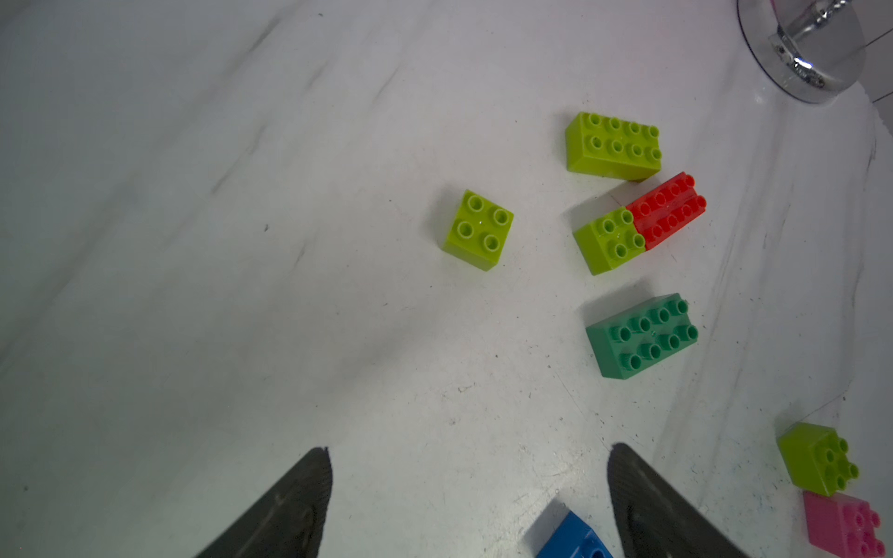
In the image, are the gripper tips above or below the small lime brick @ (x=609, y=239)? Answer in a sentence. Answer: The gripper tips appear below the small lime brick @ (x=609, y=239) in the image.
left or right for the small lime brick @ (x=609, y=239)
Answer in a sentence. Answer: To line up with the small lime brick @ (x=609, y=239), the gripper must shift right.
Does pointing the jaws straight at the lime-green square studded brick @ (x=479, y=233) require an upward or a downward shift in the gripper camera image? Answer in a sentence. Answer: To point right at the lime-green square studded brick @ (x=479, y=233), the image-frame shift for the gripper is up.
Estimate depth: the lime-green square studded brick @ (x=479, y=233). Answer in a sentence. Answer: The lime-green square studded brick @ (x=479, y=233) sits 17.7 centimetres from the camera.
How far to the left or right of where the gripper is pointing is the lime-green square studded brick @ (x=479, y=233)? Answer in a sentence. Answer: The lateral move that lines the hand up with the lime-green square studded brick @ (x=479, y=233) is 1.0 centimetres to the right.
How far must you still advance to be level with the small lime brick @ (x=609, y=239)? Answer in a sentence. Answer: Moving straight along its axis, the tool tip reaches the level of the small lime brick @ (x=609, y=239) after 12.6 centimetres.
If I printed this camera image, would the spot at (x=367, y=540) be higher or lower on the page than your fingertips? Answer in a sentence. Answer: In the camera image, the spot at (x=367, y=540) appears lower than the fingertips.
